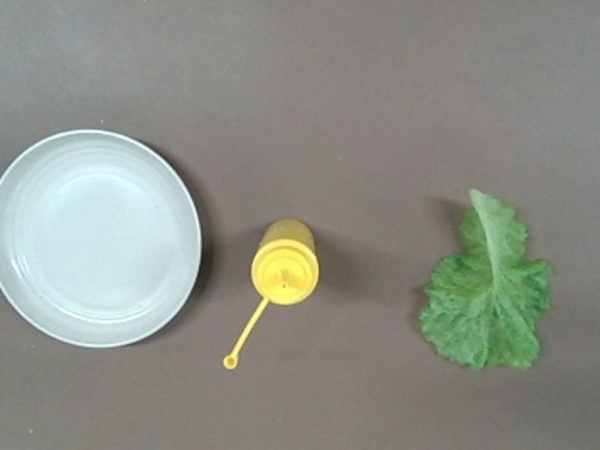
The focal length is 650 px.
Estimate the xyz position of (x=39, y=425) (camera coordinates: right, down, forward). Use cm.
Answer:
(-25.7, 19.9, 63.9)

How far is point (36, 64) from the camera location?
1.957ft

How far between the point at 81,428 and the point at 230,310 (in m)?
0.193

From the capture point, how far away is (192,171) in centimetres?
60.0

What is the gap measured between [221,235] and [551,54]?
1.098 ft

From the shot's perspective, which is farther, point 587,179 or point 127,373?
point 127,373

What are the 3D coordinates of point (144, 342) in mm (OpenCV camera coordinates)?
(-149, 113, 623)

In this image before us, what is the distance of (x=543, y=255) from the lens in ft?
1.942

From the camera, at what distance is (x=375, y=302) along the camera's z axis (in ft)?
1.987

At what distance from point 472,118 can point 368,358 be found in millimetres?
239

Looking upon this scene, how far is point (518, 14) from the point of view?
1.861 feet

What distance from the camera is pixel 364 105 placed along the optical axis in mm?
584

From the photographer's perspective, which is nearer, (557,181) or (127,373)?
(557,181)

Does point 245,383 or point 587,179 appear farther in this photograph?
point 245,383

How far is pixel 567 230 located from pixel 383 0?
263 mm

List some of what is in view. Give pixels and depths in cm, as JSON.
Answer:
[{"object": "lettuce", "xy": [484, 290], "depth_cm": 57.6}]

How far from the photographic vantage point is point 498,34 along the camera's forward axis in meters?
0.570

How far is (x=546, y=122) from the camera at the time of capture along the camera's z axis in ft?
1.894
